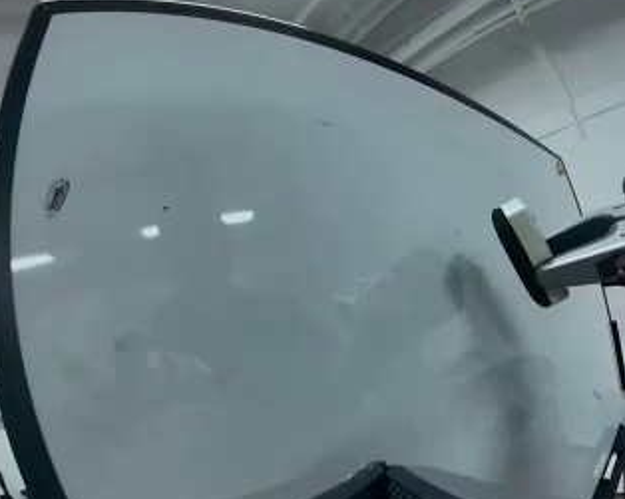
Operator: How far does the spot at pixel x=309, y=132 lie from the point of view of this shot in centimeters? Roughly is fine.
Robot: 27 cm
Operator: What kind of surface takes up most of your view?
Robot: A glossy whiteboard with a dark frame.
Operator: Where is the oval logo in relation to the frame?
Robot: The oval logo is on the board, next to the left edge of the dark frame.
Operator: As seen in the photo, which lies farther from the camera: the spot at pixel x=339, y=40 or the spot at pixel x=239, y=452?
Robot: the spot at pixel x=339, y=40
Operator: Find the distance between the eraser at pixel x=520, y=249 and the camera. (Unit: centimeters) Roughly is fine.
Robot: 24 cm
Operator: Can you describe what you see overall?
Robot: A large, dark-framed whiteboard fills most of the view, mostly blank apart from an oval logo, a few tiny marks and some reflected lights. At the right, a gripper arm holds an eraser with a white back and a black pad. A pale ceiling shows at the top right, and part of a dark object juts in at the bottom.
